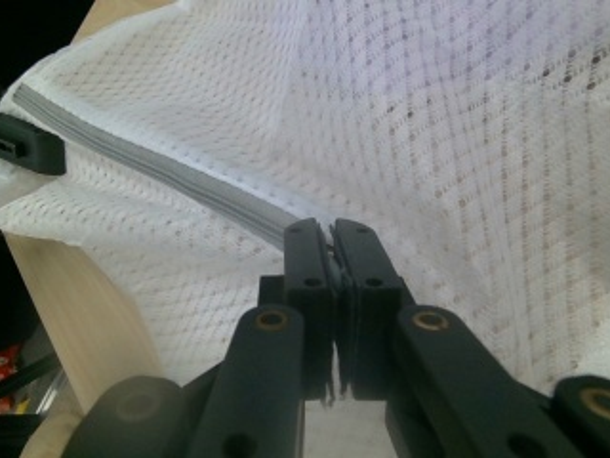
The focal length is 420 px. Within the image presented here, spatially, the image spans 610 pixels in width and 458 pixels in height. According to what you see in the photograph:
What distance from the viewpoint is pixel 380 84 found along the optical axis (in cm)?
16.0

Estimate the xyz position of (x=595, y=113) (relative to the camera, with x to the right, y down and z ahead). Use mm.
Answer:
(82, -33, 120)

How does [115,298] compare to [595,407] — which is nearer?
[595,407]

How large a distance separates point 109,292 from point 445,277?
0.712 feet

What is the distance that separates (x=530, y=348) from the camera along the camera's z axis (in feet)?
0.403

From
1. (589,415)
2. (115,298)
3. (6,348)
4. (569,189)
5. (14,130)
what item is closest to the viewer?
(589,415)

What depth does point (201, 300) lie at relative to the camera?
0.583ft

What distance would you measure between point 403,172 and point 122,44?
0.572 feet

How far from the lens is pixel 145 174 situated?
0.587ft

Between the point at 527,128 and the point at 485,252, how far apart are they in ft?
0.133

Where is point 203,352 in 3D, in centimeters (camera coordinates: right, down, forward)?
(-4.4, 5.3, 17.7)

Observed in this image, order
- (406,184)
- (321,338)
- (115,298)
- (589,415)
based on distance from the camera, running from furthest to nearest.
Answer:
(115,298), (406,184), (321,338), (589,415)

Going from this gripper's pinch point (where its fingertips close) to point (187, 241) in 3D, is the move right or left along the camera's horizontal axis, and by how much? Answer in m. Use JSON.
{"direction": "left", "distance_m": 0.053}

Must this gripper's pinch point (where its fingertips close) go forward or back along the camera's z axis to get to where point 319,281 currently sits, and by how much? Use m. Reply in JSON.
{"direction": "back", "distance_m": 0.033}

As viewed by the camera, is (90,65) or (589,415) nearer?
(589,415)

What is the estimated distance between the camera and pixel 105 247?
0.188 m

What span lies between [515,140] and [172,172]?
126 mm

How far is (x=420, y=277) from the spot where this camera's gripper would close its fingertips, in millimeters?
45

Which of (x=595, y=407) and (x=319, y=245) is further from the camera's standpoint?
(x=319, y=245)

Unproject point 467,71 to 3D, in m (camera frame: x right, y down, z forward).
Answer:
(0.055, -0.054, 0.143)

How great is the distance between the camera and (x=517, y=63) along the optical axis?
0.134 metres

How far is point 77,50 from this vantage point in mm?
216

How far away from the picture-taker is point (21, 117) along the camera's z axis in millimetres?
209

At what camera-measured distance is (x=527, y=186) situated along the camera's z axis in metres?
0.130

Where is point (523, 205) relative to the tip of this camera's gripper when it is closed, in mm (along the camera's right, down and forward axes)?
(63, -14, 17)

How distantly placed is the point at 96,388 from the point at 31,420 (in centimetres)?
145.8

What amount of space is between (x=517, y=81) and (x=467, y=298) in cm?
7.1
